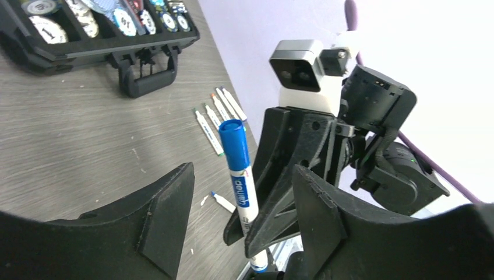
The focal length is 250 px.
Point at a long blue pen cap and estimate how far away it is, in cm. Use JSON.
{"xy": [232, 132], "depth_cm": 14.9}
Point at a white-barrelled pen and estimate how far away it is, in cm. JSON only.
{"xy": [229, 95], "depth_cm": 64.2}
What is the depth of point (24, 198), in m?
0.239
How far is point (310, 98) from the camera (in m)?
0.228
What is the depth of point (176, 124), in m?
0.453
